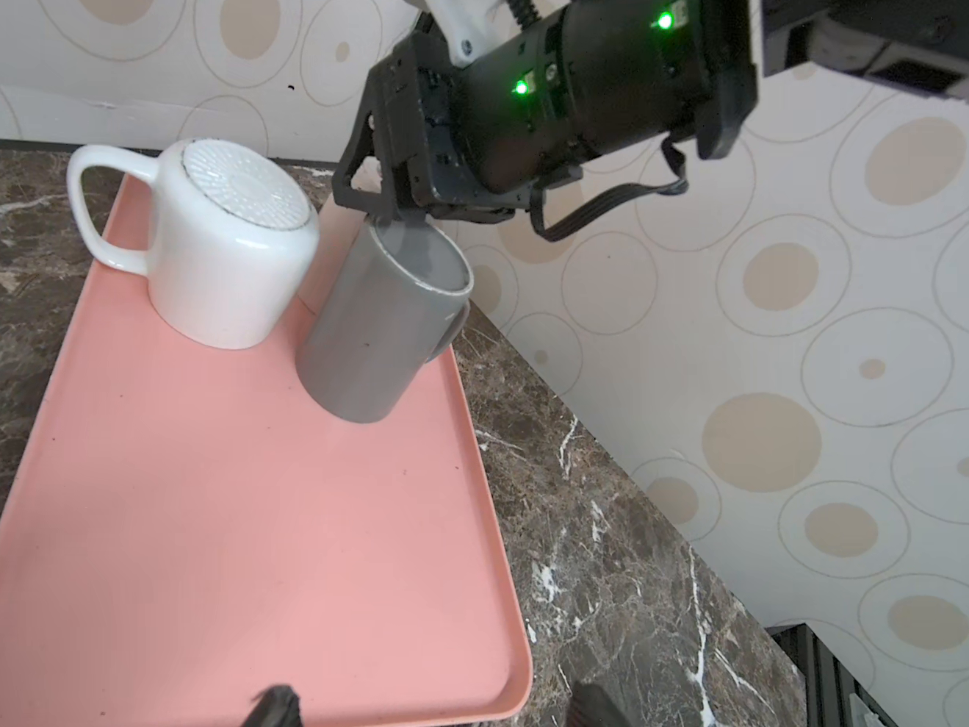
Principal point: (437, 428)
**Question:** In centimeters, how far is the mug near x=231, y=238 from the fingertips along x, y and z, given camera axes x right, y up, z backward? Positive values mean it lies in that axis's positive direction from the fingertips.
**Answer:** (-10.7, 14.7, -16.8)

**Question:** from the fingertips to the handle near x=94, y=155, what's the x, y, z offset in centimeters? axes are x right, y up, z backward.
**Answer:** (-17.1, 18.2, -15.5)

